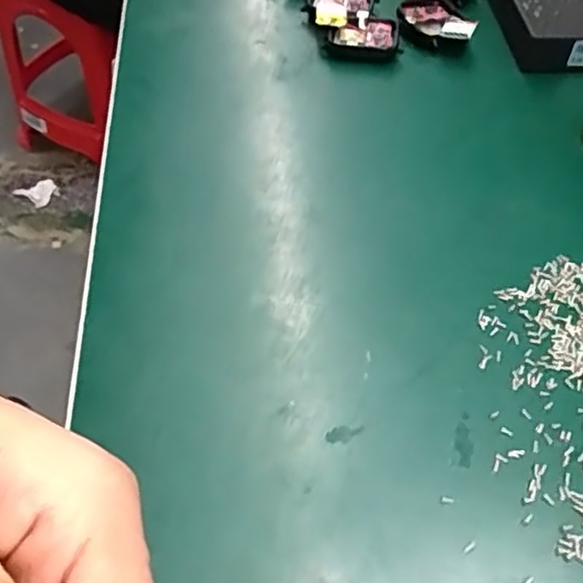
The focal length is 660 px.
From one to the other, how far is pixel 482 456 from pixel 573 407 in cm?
4.2

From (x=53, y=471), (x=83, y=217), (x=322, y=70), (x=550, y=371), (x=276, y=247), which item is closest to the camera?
(x=53, y=471)

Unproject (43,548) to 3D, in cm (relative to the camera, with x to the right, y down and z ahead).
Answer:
(-5.1, 5.3, 14.0)

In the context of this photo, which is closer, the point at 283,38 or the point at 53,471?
the point at 53,471

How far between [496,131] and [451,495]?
0.220m

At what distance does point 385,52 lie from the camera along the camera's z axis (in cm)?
38.5

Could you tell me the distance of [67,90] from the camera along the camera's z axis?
5.595ft

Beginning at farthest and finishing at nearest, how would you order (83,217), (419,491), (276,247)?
(83,217) → (276,247) → (419,491)

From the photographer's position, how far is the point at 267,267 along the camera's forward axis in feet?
1.785

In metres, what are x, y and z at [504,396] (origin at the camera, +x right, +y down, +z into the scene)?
(0.082, 0.040, 0.254)

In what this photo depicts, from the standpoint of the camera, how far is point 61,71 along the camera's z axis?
167.2 centimetres

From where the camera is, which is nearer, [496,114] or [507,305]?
[507,305]

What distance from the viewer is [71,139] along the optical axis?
4.172ft

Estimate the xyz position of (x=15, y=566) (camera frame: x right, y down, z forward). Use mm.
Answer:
(-57, 57, 141)

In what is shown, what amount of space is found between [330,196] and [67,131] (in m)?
0.934

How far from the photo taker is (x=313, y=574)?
21.8cm

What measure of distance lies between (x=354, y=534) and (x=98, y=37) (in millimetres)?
999

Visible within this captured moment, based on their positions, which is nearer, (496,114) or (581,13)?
(496,114)

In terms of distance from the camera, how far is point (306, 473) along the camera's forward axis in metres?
0.238

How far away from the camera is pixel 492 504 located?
0.230 metres

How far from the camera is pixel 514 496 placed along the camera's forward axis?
23.1 cm

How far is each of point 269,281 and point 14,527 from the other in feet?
1.360

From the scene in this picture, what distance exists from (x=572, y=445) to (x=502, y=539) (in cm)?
4.6
